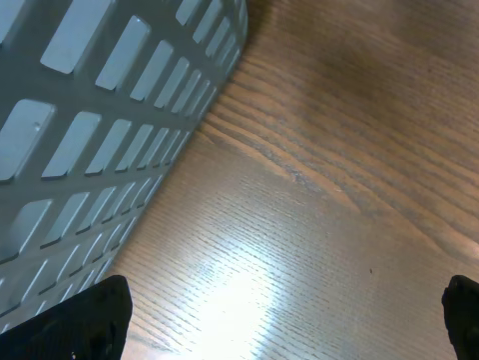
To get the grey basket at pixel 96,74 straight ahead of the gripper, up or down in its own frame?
up
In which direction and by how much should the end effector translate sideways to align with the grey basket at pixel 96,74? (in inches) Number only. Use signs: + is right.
-2.3
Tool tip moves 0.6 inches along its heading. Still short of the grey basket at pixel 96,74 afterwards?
yes
